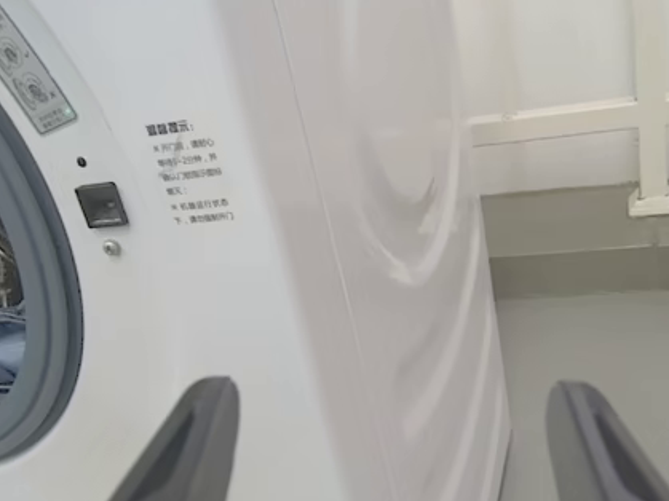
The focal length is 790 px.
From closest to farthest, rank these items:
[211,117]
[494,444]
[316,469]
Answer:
1. [211,117]
2. [316,469]
3. [494,444]

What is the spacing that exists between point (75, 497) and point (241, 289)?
0.24 m

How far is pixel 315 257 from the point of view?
387mm

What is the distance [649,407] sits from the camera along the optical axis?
92.5cm

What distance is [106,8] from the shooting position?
13.09 inches

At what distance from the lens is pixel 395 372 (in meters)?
0.50

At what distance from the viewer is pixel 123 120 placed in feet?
1.15

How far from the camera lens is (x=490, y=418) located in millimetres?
810

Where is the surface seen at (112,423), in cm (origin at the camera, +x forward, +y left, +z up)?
(46.6, 13.5, -10.4)

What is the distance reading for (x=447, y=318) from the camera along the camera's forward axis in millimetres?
638

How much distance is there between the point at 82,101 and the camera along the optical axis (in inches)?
14.80

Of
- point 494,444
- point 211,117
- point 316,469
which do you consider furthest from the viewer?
point 494,444

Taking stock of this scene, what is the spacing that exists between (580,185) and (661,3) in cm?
35.6

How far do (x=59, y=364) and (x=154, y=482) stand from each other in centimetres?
39.4

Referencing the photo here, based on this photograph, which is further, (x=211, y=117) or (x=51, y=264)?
(x=51, y=264)

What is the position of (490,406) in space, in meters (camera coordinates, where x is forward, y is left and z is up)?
(0.797, -0.159, -0.161)

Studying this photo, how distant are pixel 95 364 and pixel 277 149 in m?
0.18

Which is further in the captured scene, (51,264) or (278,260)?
(51,264)

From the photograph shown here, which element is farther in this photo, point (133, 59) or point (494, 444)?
point (494, 444)

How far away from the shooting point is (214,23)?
321mm

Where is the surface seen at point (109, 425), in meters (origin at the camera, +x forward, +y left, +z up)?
(0.466, 0.137, -0.105)

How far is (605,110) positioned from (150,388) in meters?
1.05
